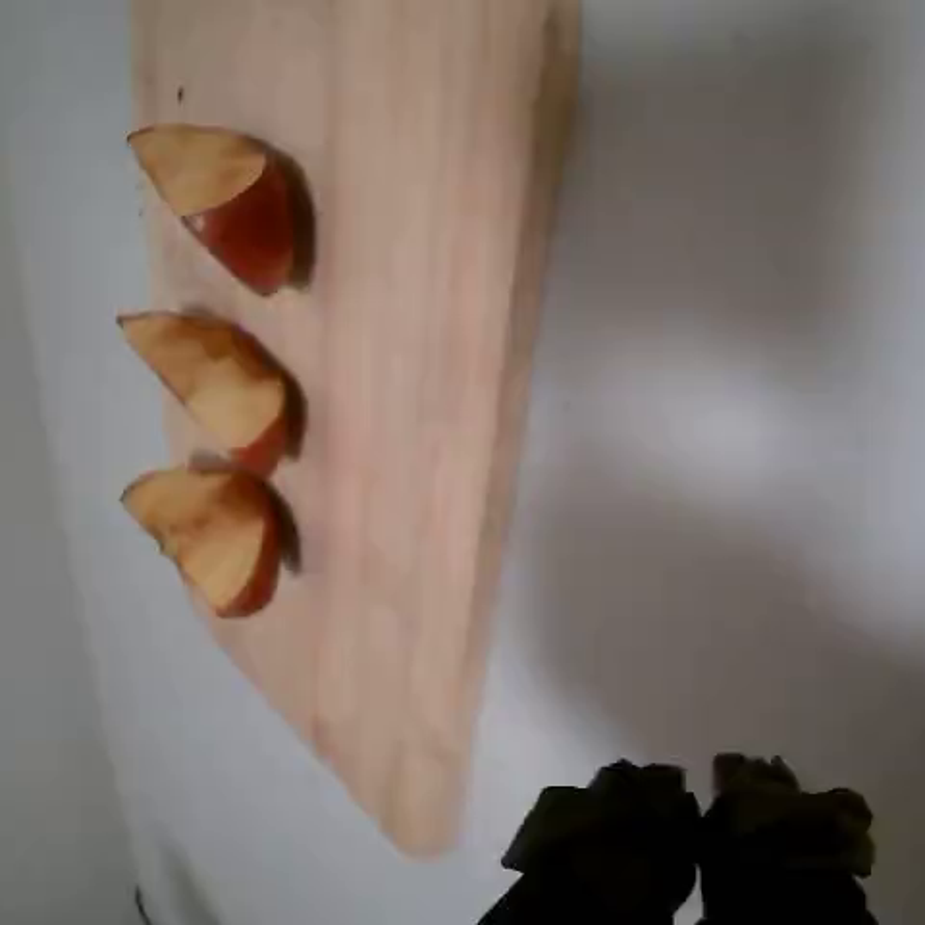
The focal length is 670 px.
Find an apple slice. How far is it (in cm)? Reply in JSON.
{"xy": [212, 521], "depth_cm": 14.4}
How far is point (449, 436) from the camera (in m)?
0.114
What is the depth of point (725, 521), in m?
0.094
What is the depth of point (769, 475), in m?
0.088
